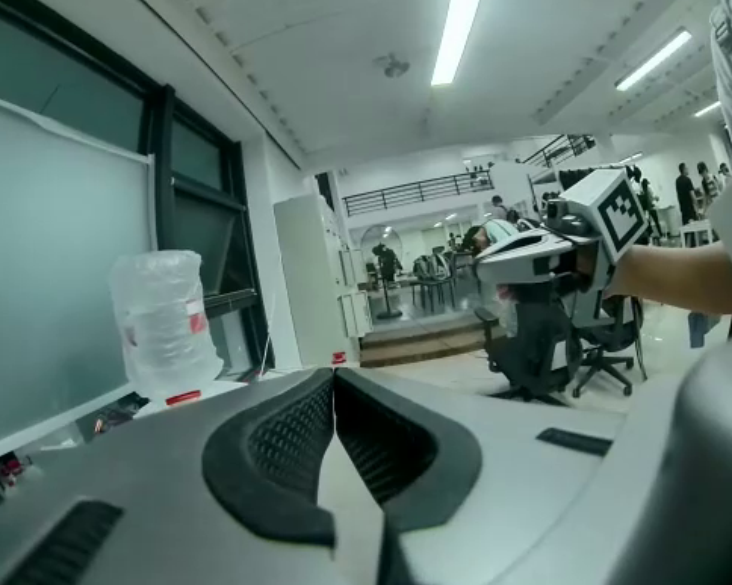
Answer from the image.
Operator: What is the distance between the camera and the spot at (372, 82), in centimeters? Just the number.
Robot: 164.4
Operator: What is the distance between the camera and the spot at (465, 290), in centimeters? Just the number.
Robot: 334.9
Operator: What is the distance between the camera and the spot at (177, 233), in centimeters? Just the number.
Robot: 110.5
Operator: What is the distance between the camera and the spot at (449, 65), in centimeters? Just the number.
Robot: 118.1
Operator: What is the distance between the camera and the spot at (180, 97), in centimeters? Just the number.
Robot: 89.7
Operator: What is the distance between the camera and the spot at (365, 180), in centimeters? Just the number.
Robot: 658.4
